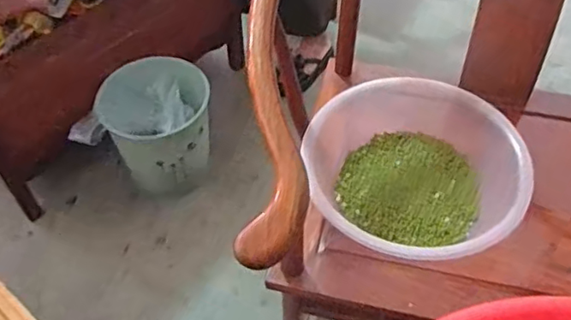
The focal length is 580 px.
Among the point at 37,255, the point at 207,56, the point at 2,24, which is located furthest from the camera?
the point at 207,56

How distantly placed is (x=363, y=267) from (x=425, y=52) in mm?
1036

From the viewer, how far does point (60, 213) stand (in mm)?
1283

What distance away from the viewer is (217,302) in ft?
3.825

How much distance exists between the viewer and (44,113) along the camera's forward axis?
1.208 meters

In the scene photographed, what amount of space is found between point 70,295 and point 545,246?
36.64 inches

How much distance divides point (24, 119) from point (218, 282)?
51.5 cm

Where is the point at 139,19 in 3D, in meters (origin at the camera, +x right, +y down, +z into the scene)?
(-0.313, -0.303, 1.249)

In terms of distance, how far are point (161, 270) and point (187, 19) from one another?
1.858 feet

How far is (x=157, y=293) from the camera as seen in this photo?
1.224 meters

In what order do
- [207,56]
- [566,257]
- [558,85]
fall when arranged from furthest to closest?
1. [558,85]
2. [207,56]
3. [566,257]

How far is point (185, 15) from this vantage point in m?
1.313

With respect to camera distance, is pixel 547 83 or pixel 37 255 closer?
pixel 37 255

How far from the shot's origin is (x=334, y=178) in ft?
2.867

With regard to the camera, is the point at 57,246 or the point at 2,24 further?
the point at 57,246

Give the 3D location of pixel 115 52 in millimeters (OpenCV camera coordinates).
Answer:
(-368, -233, 1260)

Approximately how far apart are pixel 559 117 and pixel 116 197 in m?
0.921

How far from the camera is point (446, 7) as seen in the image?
1633 mm

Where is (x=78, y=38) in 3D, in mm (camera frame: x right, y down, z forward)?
(-423, -247, 1184)

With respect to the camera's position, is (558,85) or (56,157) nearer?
(56,157)

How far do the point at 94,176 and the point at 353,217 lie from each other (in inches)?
28.37

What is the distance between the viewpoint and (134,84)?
124.1 centimetres

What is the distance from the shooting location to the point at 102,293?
1224 millimetres
